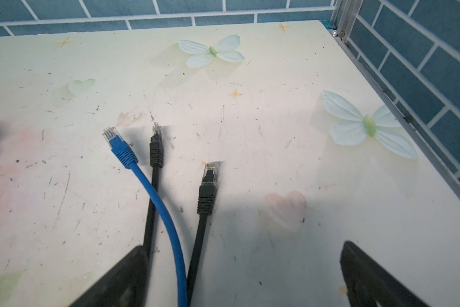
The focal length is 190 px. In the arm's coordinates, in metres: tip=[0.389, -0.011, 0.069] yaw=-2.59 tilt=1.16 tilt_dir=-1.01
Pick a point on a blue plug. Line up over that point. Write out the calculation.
Blue plug: at (115, 143)
Where the gripper would land: (240, 273)
Gap right in the image ≈ -0.113 m
Gap up in the image ≈ 0.092 m
Image right, in the arm's axes = (cos(yaw), sin(yaw)) = (cos(-2.59), sin(-2.59)) = (-0.852, -0.524)
Image up, in the arm's axes = (-sin(yaw), cos(yaw)) = (0.524, -0.852)
Move = gap right × image right + gap up × image up = -0.113 × (-0.852, -0.524) + 0.092 × (0.524, -0.852) = (0.144, -0.019) m
Target = tip + move = (0.389, -0.011) + (0.144, -0.019) = (0.533, -0.030) m
Length of the move = √(0.144² + (-0.019)²) = 0.145 m
Lined up before the move (within 0.02 m)? 0.145 ≥ 0.02, so no
